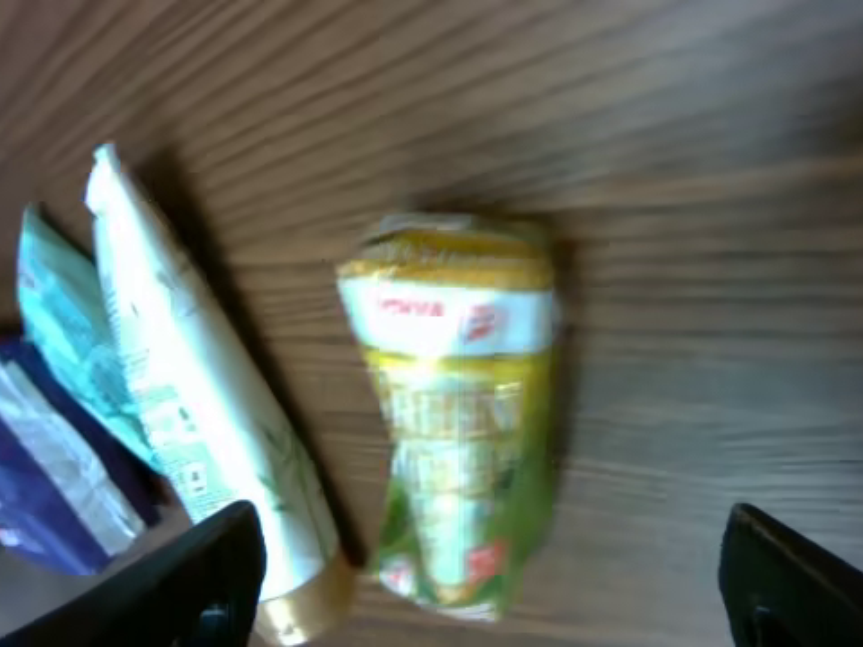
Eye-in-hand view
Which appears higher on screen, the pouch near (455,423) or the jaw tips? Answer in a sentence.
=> In the image, the pouch near (455,423) appears higher than the jaw tips.
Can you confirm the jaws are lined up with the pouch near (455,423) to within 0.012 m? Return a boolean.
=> false
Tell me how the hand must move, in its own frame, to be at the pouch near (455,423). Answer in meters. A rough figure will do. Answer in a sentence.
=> It's 0.01 m to the left, 0.02 m down and 0.06 m forward.
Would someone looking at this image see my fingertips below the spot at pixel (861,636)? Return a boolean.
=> False.
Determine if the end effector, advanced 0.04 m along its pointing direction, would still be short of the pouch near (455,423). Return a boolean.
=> true
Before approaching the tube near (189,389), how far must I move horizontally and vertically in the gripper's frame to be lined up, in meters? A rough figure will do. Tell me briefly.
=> Shift 0.12 m to the left and 0.05 m down.
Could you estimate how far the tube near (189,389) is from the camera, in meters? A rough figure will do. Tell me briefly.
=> Approximately 0.23 m.
